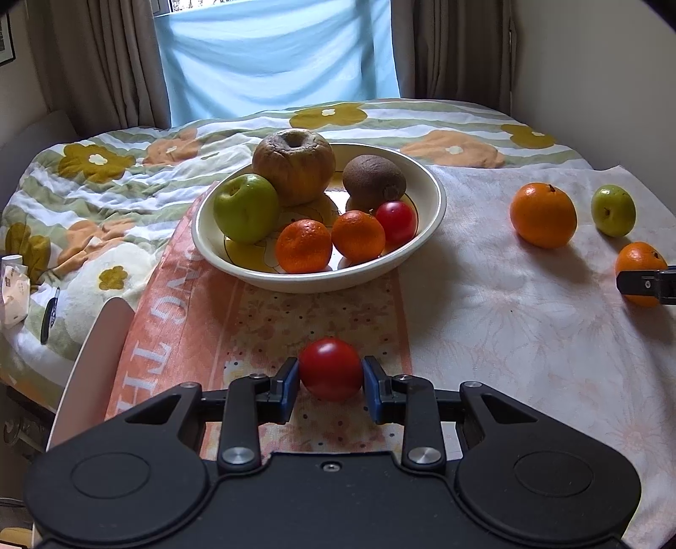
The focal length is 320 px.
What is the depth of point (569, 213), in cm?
19.3
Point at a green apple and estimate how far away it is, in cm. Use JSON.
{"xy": [247, 210], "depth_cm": 21.4}
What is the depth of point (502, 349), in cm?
16.7
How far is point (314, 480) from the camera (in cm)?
5.6
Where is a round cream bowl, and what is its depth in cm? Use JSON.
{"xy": [423, 189], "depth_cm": 24.2}
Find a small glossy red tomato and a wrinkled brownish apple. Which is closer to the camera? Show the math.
Small glossy red tomato: pixel (332, 374), depth ≈ 13.5 cm
Wrinkled brownish apple: pixel (294, 158), depth ≈ 23.0 cm
Comparison: 13.5 < 23.0
Closer to the camera: small glossy red tomato
